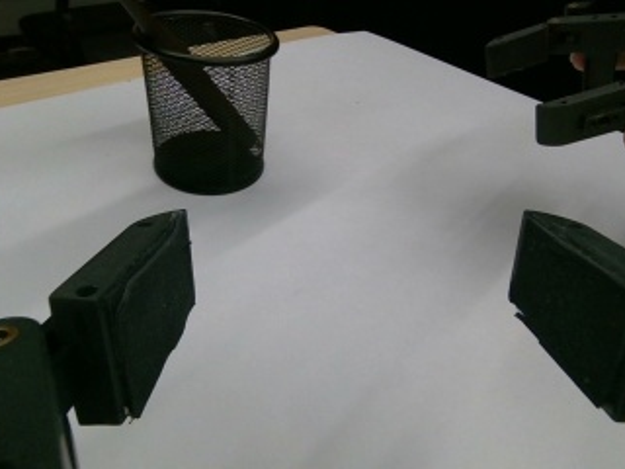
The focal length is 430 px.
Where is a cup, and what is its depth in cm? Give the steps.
Pixel: (206, 75)
Opposite edges: (147, 95), (267, 110)
Size in the image = √((267 − 147)² + (110 − 95)²) = 121 px
Actual size ≈ 7.6 cm
Depth = focal length × actual size / size in the image = 430 × 7.6 / 121 = 27.0 cm
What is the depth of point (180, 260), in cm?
9.2
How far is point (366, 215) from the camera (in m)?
0.315
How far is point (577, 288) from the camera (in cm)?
8.2
